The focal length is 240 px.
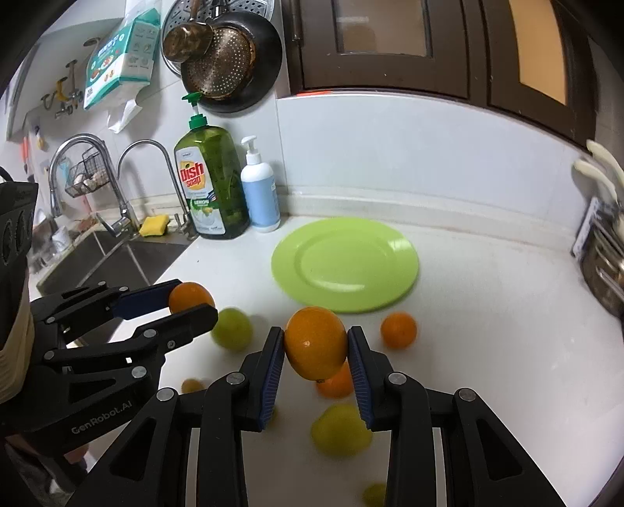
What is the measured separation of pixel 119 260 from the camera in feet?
1.612

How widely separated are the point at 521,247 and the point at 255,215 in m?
0.556

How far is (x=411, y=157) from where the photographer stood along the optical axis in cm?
37.9

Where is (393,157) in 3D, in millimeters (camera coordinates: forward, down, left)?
(389, -201, -142)

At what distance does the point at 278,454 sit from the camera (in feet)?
0.562

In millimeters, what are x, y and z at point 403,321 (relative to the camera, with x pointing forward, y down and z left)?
(237, 56, -93)

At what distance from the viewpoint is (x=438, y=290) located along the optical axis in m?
0.312

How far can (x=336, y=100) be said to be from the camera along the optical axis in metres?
0.345

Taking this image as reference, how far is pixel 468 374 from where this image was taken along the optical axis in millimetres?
209

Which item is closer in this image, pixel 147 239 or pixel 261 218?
pixel 261 218

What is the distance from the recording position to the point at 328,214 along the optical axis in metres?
0.488

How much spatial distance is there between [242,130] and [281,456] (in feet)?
1.744

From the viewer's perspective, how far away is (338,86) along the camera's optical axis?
14.86 inches

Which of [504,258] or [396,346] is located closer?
[396,346]

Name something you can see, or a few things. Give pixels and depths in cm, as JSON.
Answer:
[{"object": "green plate", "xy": [288, 257], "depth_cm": 37.2}]

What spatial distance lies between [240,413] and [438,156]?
1.504 feet

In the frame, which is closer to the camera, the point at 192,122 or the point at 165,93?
the point at 192,122

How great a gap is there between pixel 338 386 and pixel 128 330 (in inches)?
13.05
